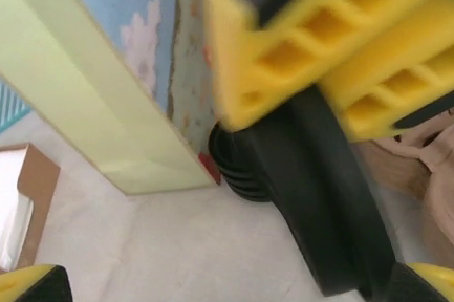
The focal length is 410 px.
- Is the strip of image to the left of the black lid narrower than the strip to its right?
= no
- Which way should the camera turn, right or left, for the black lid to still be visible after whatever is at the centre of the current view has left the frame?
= right
